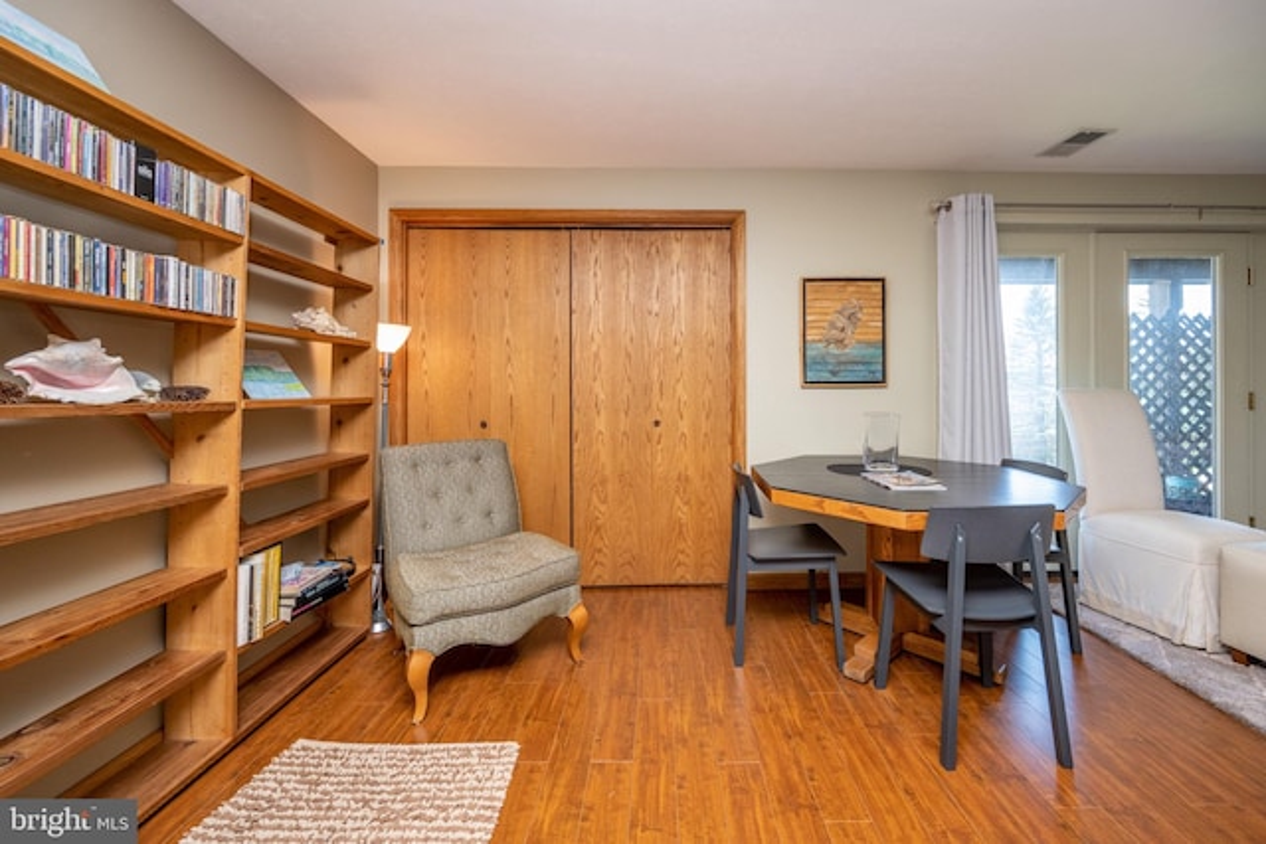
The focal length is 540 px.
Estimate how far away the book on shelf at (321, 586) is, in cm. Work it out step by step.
Opposite edges: (282, 572), (354, 572)
Physical size ≈ 28.6 cm
Size in pixels = 354 - 282 = 72 px
Depth = focal length * physical size / size in pixels = 540 * 28.6 / 72 = 214.5 cm
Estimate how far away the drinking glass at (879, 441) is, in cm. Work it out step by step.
Opposite edges: (881, 411), (879, 472)
Physical size ≈ 28.5 cm
Size in pixels = sqrt((881 - 879)^2 + (472 - 411)^2) = 61 px
Depth = focal length * physical size / size in pixels = 540 * 28.5 / 61 = 252.3 cm
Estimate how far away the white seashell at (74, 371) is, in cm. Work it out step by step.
Opposite edges: (6, 370), (131, 372)
Physical size ≈ 30.2 cm
Size in pixels = sqrt((131 - 6)^2 + (372 - 370)^2) = 125 px
Depth = focal length * physical size / size in pixels = 540 * 30.2 / 125 = 130.5 cm
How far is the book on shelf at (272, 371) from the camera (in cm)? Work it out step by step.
Opposite edges: (243, 390), (309, 390)
Physical size ≈ 25.5 cm
Size in pixels = 309 - 243 = 66 px
Depth = focal length * physical size / size in pixels = 540 * 25.5 / 66 = 208.6 cm
